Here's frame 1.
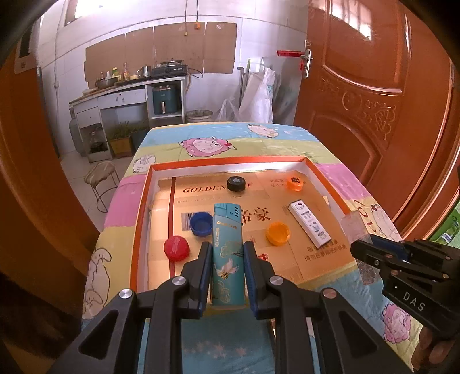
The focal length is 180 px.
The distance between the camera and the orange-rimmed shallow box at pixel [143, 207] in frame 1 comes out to 0.222 m.
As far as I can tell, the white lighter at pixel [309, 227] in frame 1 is 0.221 m from the camera.
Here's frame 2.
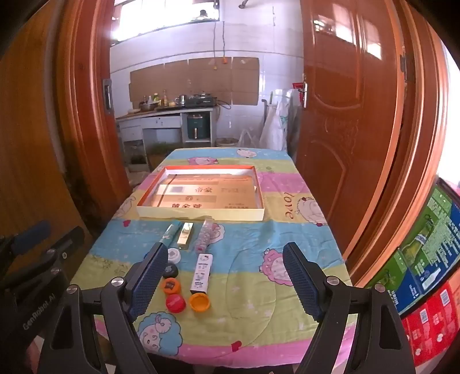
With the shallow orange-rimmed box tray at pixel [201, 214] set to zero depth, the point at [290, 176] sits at 0.195 m.
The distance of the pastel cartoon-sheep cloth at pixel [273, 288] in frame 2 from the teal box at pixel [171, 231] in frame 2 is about 0.227 m.
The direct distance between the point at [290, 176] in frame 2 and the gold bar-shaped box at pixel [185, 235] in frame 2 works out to 0.414 m.
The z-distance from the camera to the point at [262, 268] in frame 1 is 0.089 m.
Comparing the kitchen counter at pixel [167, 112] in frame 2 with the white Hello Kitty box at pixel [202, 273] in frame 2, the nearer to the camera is the white Hello Kitty box.
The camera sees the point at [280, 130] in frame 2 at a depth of 1.495 m.
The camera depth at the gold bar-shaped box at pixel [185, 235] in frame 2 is 0.337 m.
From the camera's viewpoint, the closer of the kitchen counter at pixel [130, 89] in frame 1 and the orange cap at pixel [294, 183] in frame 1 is the orange cap.
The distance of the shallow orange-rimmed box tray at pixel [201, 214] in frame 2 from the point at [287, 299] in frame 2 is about 0.247 m.
